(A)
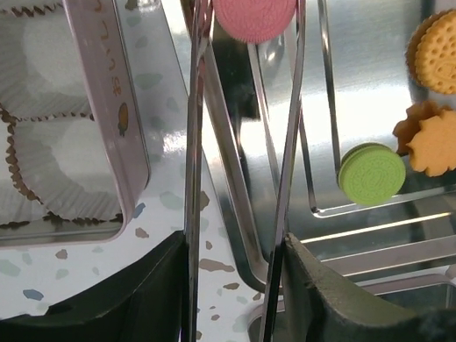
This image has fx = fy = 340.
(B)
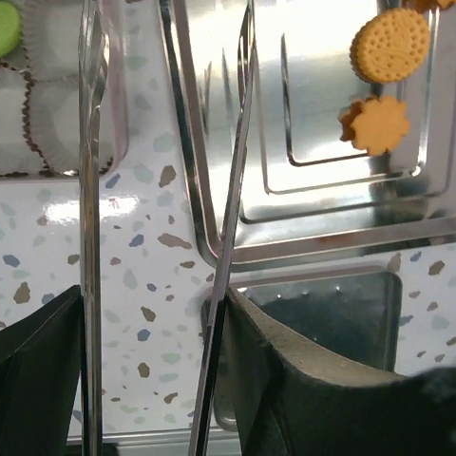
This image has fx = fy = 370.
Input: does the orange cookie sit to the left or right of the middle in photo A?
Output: right
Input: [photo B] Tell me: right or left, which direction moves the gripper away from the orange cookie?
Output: left
